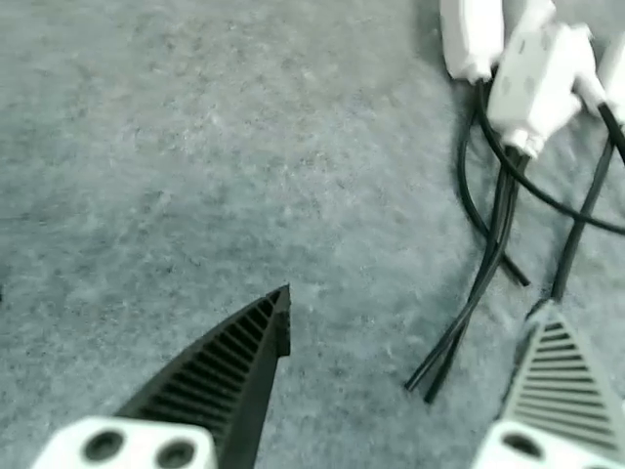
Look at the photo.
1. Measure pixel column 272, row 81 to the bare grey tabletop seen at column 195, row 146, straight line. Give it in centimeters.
5.3
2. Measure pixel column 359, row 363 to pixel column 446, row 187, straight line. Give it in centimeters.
9.6
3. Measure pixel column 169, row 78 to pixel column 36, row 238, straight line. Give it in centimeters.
10.4
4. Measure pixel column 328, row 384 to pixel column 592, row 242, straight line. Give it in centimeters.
14.3
